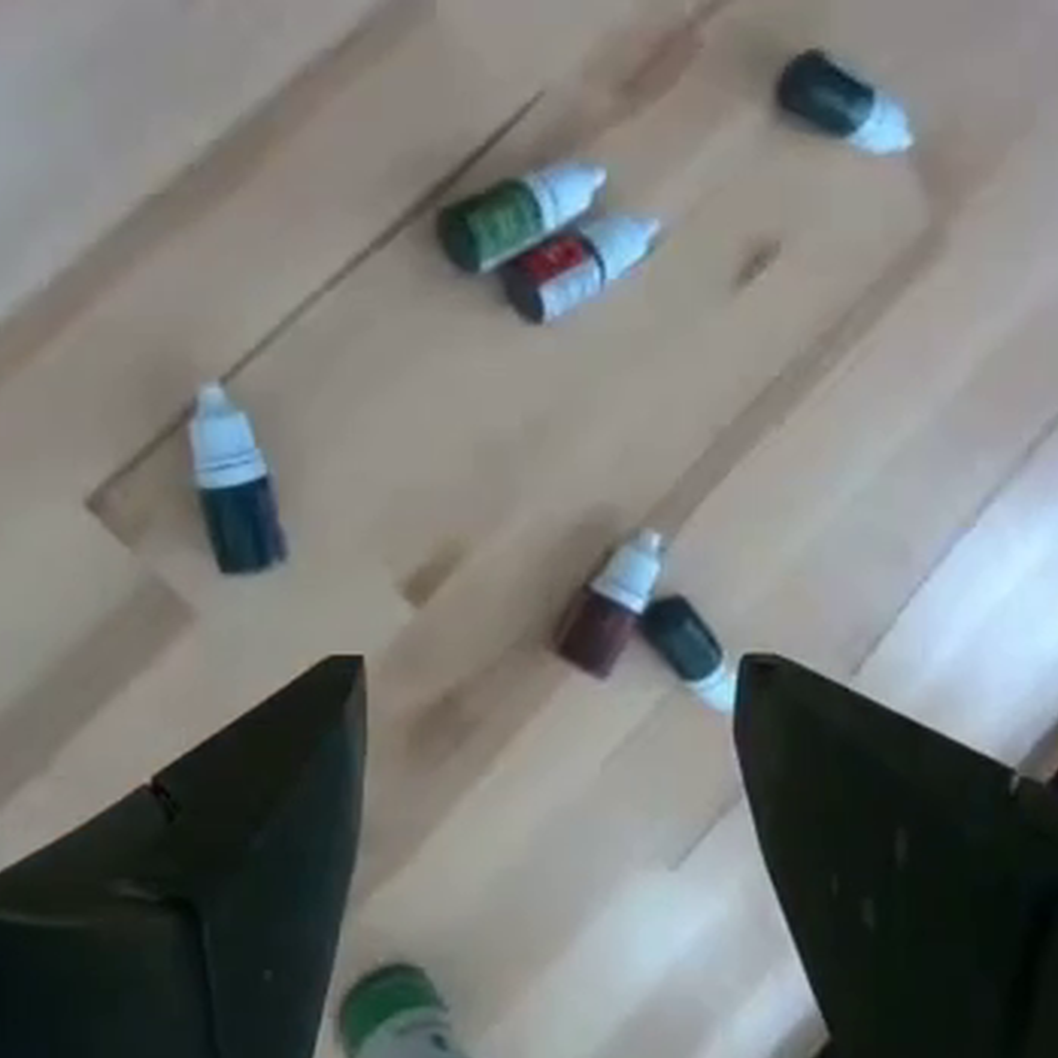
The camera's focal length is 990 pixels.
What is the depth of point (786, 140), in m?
0.308
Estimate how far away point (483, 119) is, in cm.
26.9
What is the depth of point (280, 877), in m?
0.073
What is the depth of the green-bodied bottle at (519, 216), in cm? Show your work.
Actual size ~ 4.9 cm
Edge pixels: (445, 248), (604, 180)
Size in the image = sqrt((604 - 445)**2 + (248 - 180)**2) = 173 px
Depth = focal length * actual size / size in the image = 990 * 4.9 / 173 = 28.0 cm
